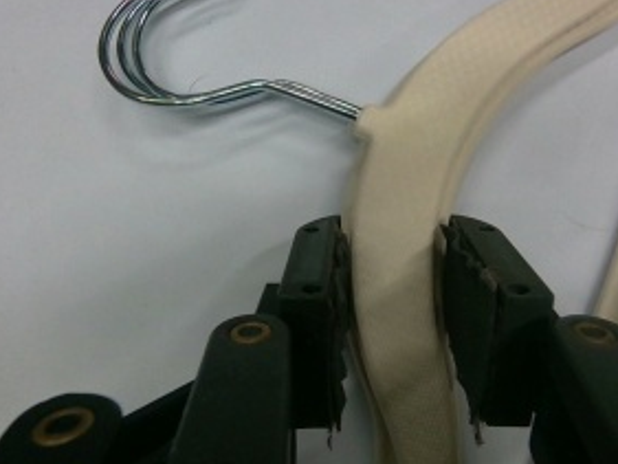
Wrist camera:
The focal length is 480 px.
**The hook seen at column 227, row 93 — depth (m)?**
Depth: 0.137 metres.

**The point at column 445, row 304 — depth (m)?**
Depth: 0.088 metres.

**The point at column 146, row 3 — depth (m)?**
Depth: 0.154 metres.

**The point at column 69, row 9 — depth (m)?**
Depth: 0.160 metres.

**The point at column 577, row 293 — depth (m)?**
Depth: 0.103 metres.

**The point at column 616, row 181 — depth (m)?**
Depth: 0.110 metres.

